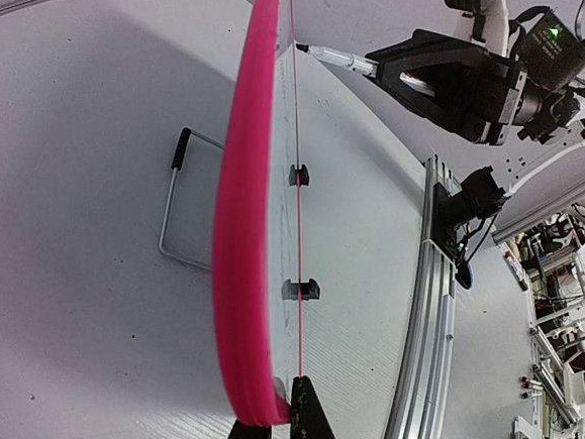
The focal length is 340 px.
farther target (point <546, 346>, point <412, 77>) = point <546, 346>
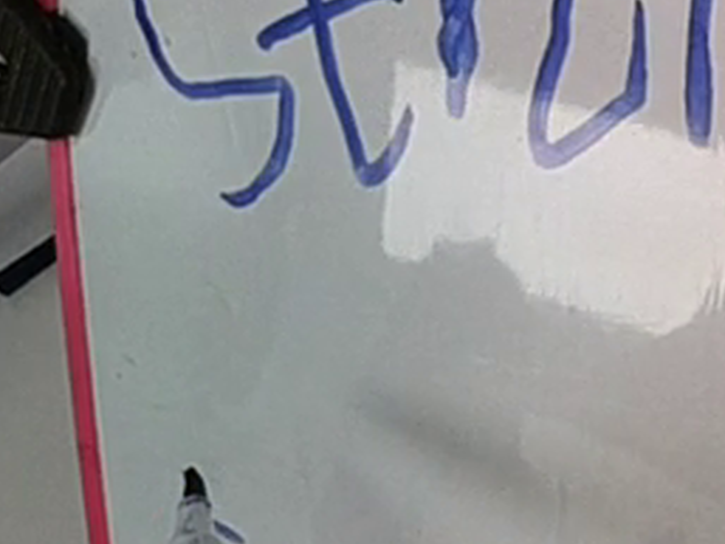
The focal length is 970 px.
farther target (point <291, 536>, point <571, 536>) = point <291, 536>
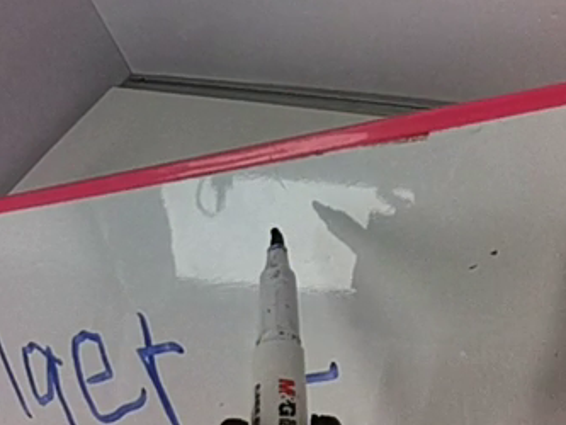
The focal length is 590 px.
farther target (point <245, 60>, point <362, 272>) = point <245, 60>
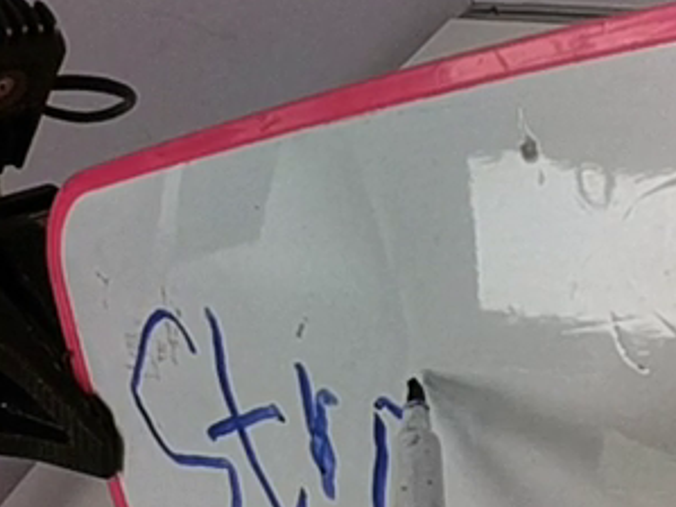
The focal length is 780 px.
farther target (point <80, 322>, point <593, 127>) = point <80, 322>
